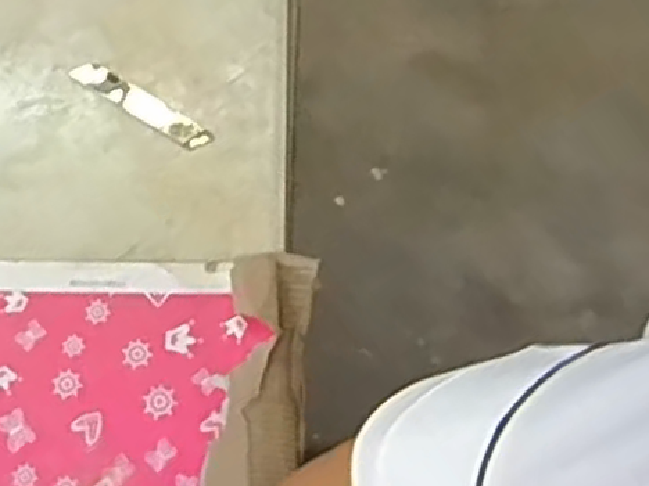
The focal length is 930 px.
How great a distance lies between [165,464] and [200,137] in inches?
8.06

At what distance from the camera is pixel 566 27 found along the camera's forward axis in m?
1.52

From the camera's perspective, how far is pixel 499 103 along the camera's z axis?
1366mm

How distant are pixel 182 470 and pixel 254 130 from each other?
0.705 ft

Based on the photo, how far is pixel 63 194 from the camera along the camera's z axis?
562 millimetres

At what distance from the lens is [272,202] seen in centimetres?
56.4

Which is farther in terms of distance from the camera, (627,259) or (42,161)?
(627,259)

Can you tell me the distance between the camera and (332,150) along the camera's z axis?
1356mm

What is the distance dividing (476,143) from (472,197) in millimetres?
80

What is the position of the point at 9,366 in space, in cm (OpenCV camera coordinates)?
(-18.2, 7.1, 51.9)

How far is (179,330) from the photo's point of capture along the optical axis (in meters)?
0.53

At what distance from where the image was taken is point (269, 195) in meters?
0.56

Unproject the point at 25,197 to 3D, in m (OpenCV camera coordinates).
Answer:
(-0.185, -0.028, 0.561)

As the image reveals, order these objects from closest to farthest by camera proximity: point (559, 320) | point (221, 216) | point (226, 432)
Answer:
1. point (226, 432)
2. point (221, 216)
3. point (559, 320)

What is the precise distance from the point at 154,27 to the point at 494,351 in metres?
0.78

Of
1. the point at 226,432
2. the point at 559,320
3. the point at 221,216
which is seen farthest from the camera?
the point at 559,320

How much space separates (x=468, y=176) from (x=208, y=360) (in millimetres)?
869

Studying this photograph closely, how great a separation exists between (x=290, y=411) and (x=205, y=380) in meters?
0.05

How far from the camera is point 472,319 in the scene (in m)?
1.27

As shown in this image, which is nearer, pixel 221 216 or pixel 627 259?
pixel 221 216

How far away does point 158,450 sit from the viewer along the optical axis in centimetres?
50.3

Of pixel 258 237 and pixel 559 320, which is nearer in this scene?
pixel 258 237

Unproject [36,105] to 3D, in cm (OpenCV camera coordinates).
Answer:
(-18.6, -8.9, 58.9)
